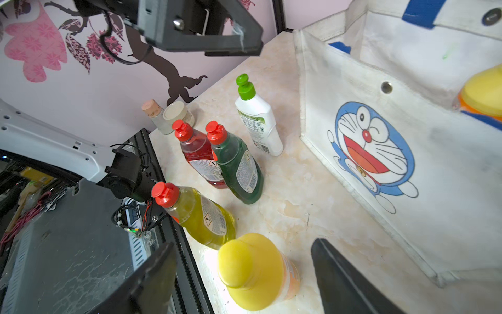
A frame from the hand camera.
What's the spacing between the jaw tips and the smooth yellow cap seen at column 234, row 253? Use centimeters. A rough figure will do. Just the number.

3

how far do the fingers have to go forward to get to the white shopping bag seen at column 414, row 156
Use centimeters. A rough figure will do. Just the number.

10

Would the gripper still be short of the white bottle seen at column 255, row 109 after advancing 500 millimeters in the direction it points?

no

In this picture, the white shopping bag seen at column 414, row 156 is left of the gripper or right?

right

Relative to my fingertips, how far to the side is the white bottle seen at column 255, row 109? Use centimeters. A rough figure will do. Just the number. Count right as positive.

2

